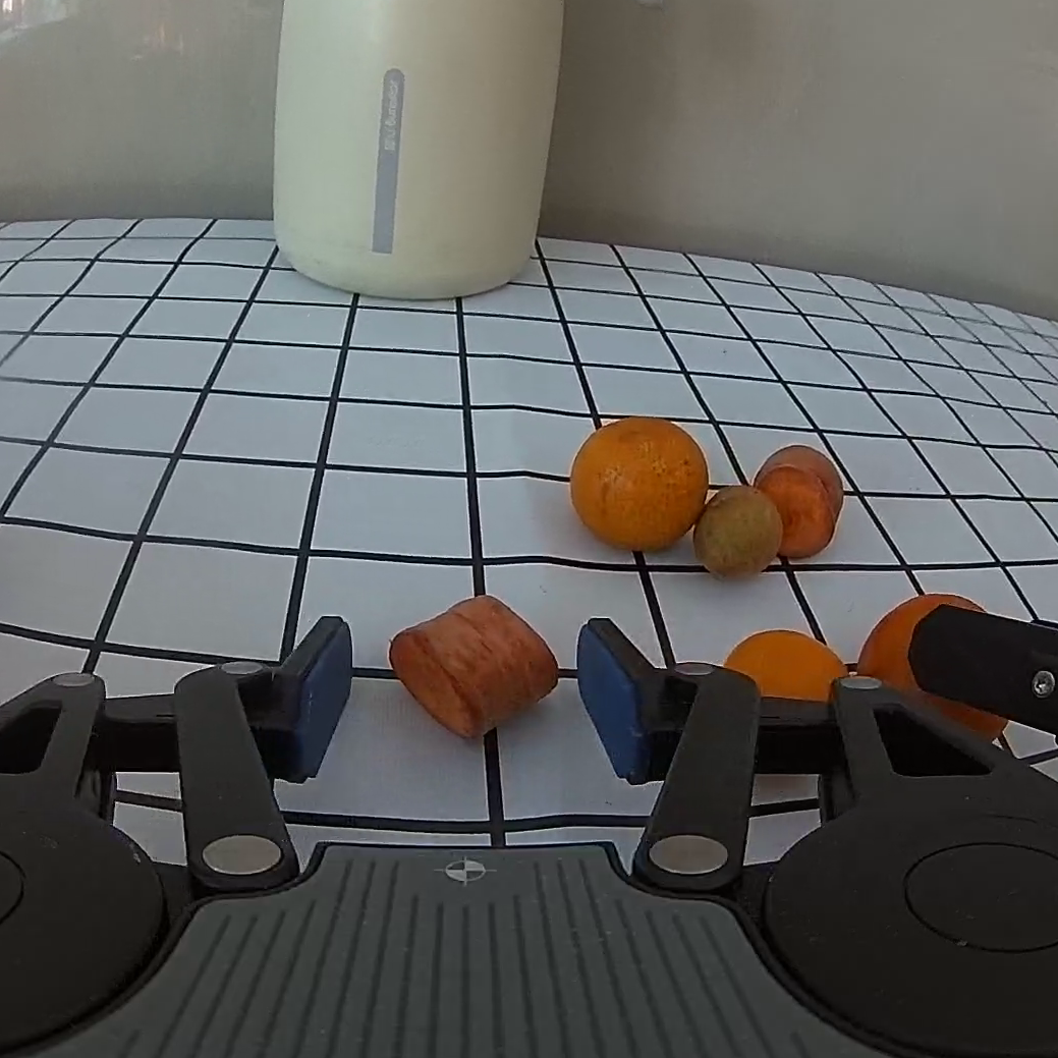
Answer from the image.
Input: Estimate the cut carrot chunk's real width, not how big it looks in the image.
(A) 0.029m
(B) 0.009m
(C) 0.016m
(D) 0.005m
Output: (A)
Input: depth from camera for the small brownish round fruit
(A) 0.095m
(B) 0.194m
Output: (B)
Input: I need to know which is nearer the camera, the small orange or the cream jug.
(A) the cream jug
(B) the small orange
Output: (B)
